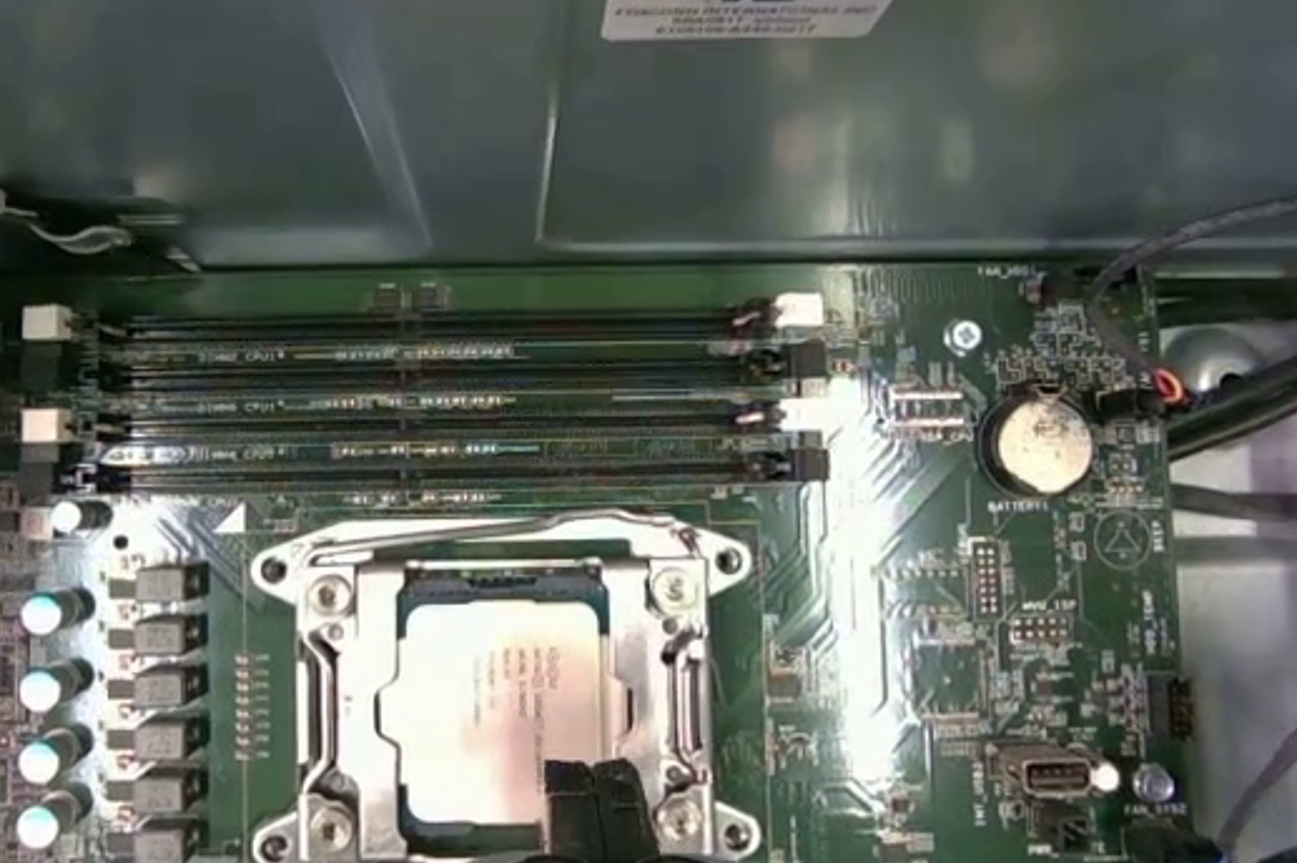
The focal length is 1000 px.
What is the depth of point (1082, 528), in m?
0.21
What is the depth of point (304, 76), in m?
0.12
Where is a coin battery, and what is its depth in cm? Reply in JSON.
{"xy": [1037, 442], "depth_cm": 20.5}
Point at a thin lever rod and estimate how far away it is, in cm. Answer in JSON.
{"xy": [487, 528], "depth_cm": 20.2}
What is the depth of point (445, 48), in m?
0.11
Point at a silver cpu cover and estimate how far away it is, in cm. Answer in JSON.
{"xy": [339, 673], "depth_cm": 19.8}
